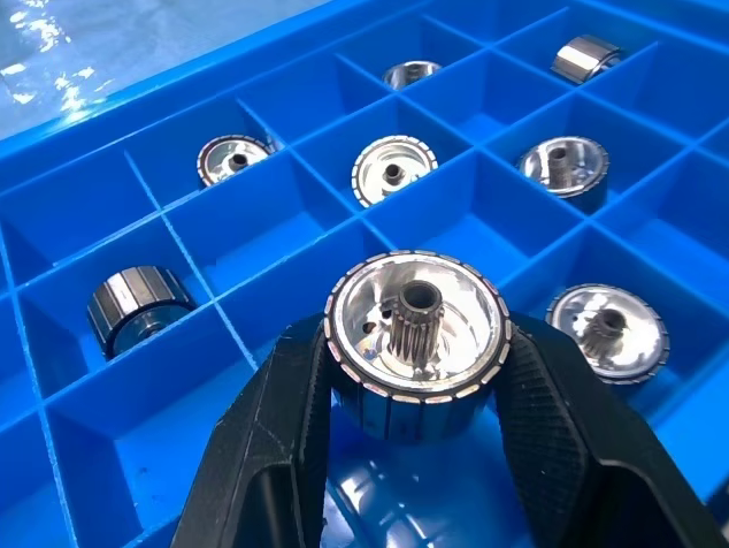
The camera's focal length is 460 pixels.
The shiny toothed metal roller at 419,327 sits 8 centimetres from the camera.
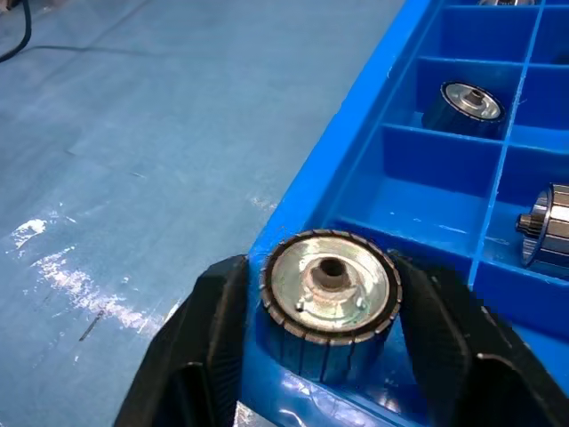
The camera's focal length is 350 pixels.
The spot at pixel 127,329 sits 17 centimetres from the camera.
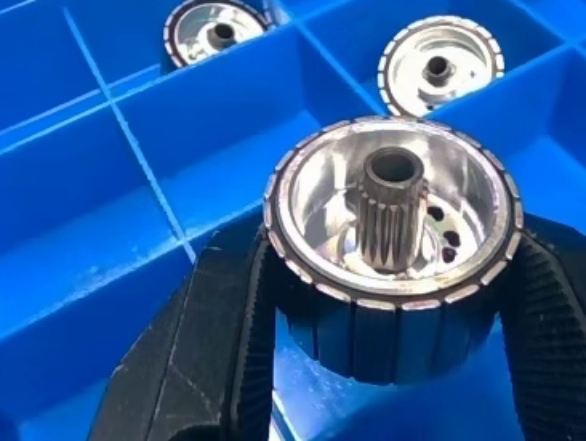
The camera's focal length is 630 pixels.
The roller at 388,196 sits 8 centimetres from the camera.
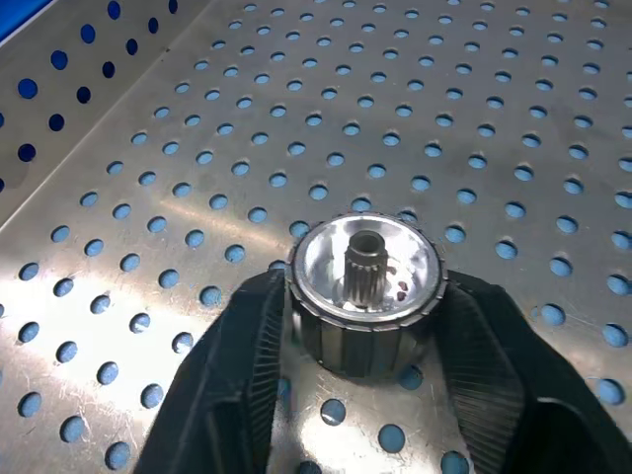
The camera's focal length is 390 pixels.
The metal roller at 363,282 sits 9 centimetres from the camera.
